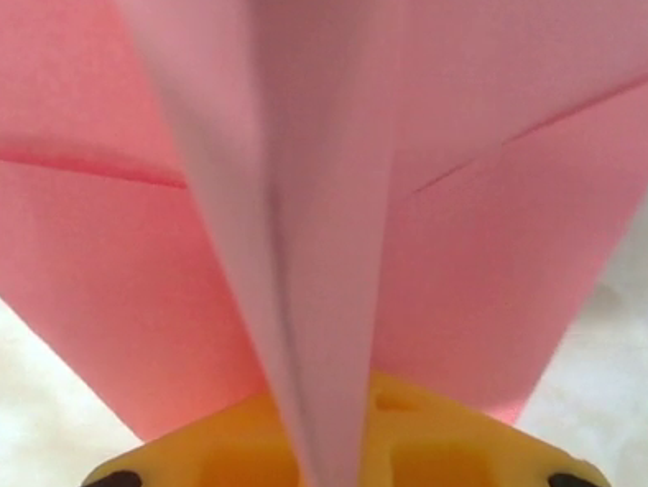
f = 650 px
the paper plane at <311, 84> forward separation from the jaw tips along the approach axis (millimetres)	12
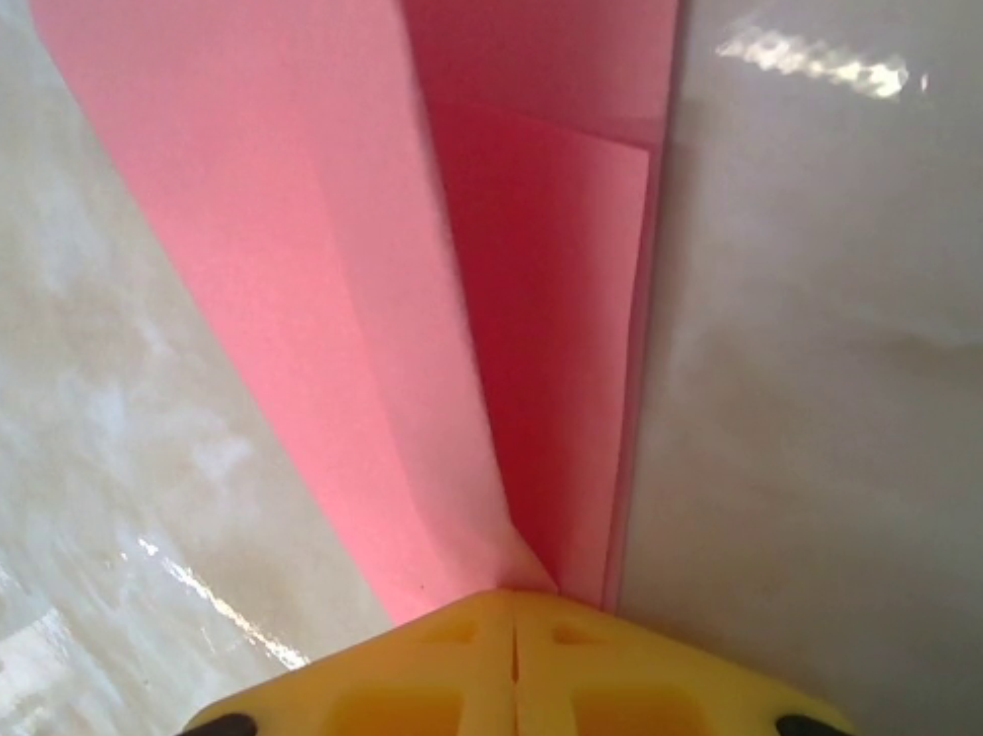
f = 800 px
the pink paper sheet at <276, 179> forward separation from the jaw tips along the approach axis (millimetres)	22
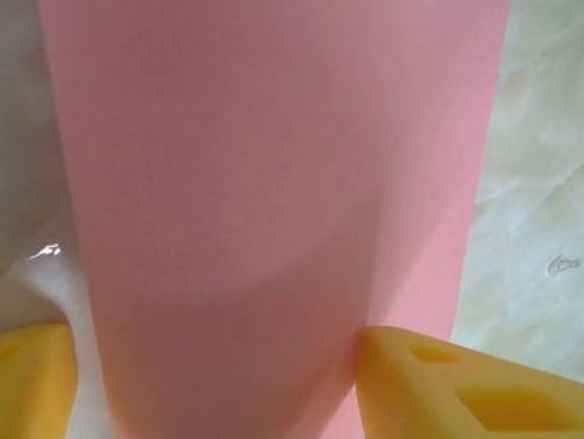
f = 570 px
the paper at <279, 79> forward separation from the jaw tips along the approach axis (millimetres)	10
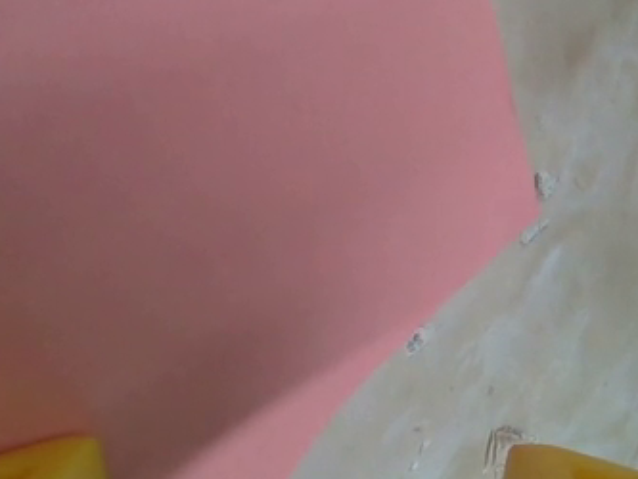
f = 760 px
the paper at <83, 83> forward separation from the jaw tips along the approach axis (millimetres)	19
